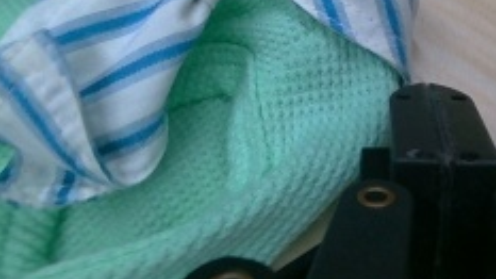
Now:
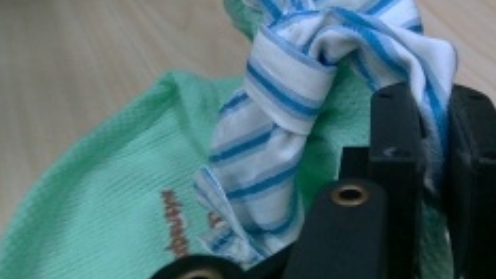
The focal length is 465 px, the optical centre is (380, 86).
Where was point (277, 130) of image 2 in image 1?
moved
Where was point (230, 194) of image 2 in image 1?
moved
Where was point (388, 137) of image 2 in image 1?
on the gripper
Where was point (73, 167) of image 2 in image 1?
out of view
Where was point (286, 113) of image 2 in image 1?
moved
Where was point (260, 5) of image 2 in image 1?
moved
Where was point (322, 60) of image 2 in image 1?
moved
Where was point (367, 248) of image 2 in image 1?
on the gripper
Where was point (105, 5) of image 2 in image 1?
out of view
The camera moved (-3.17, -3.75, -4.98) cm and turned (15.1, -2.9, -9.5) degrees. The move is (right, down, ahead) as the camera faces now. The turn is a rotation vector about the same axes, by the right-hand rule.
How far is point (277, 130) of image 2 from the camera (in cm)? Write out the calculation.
Same point in image 1: it moved, so can't triangulate
Estimated depth ≈ 9.7 cm
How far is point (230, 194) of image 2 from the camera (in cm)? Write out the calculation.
Same point in image 1: it moved, so can't triangulate
Estimated depth ≈ 10.2 cm
